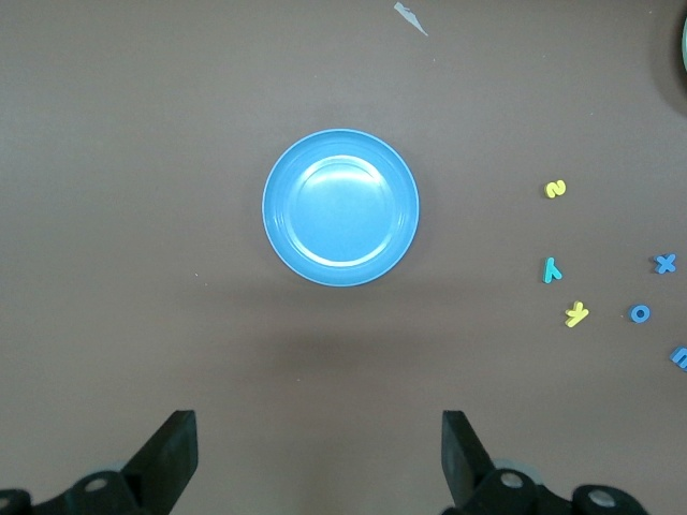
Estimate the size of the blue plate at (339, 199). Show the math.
Real span ≈ 19.6 cm
Opposite edges: (285, 262), (395, 152)
Span in pixels = √((395 − 285)² + (262 − 152)²) = 156 px
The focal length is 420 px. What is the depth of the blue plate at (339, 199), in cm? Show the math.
Distance from the camera = focal length × real span / span in pixels = 420 × 19.6 / 156 = 52.8 cm
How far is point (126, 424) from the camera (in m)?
0.595
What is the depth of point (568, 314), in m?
0.567
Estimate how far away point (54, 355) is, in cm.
58.0
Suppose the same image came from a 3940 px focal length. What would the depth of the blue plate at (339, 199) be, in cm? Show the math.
Distance from the camera = focal length × real span / span in pixels = 3940 × 19.6 / 156 = 495.0 cm
